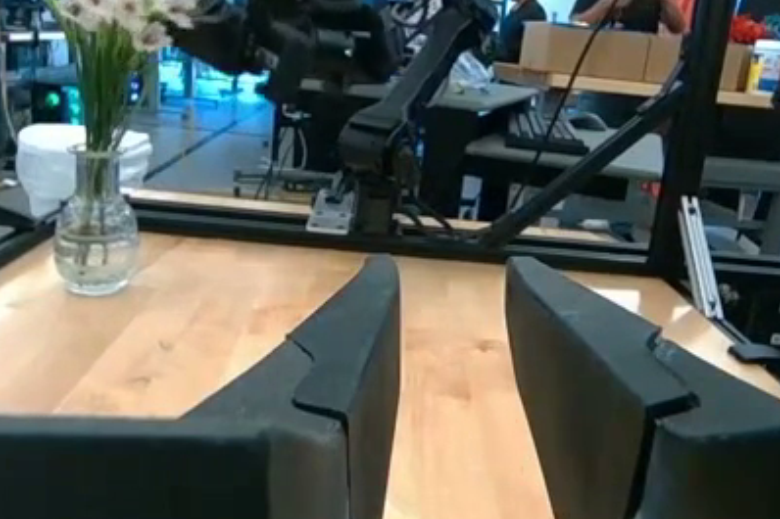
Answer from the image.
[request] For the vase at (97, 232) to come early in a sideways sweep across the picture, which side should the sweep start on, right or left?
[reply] left
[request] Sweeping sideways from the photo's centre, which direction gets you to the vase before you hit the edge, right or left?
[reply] left
